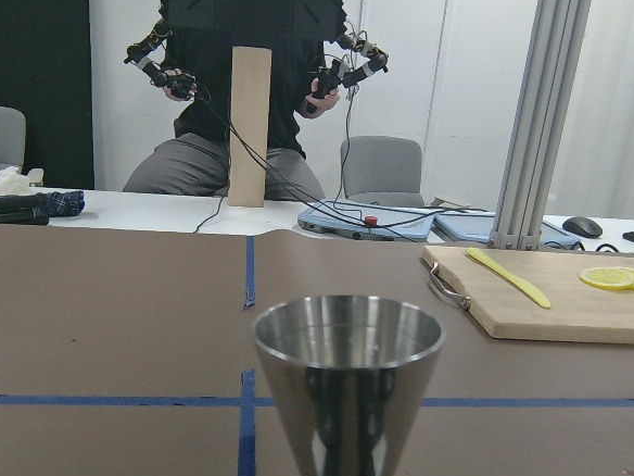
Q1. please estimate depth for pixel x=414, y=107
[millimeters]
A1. 2626 mm from the camera.

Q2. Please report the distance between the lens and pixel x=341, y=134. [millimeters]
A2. Estimated at 2629 mm.

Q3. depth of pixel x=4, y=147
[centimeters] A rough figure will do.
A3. Its depth is about 216 cm.

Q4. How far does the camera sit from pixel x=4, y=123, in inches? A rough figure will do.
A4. Maybe 84 in.

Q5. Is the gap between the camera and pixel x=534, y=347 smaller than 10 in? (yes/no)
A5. No.

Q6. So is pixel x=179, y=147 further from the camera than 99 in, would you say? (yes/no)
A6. No.

